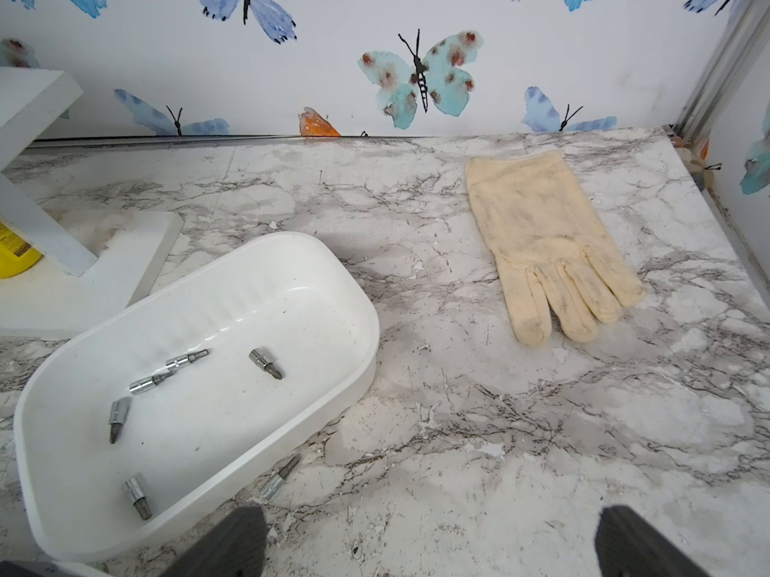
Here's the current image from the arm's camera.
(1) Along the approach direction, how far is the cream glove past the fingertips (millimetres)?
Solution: 324
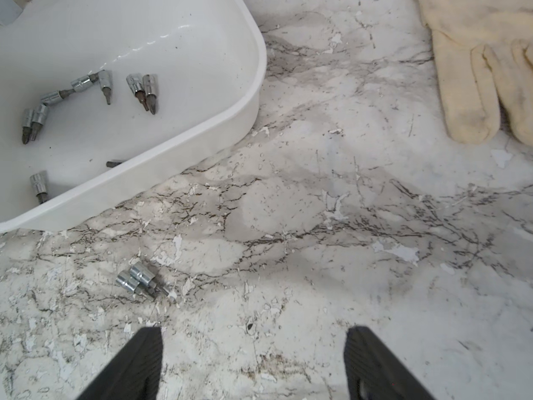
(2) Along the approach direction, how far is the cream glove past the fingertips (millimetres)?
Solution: 199
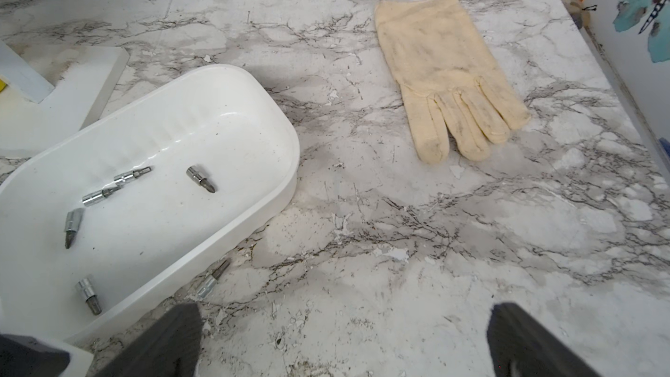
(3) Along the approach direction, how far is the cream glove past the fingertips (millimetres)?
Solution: 323
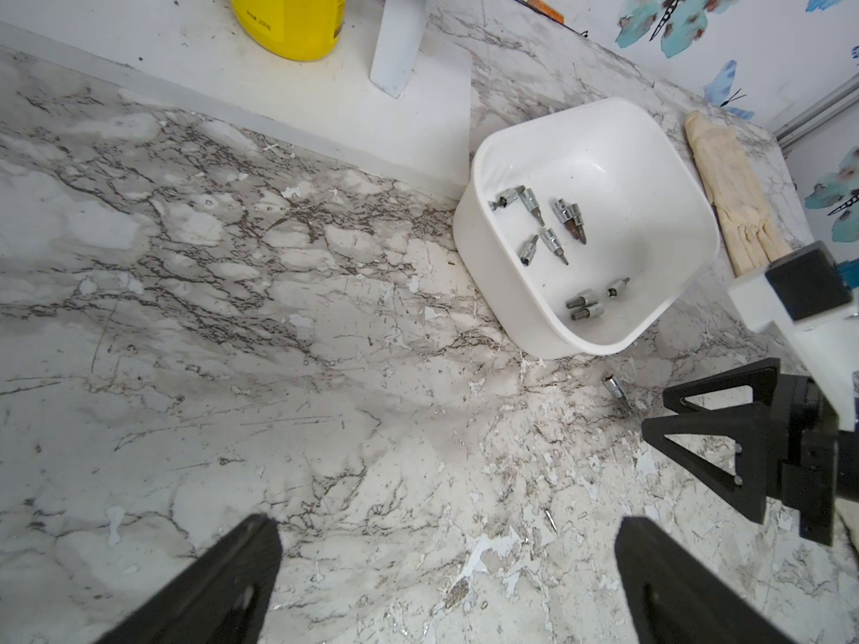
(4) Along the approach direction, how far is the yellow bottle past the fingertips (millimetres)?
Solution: 232
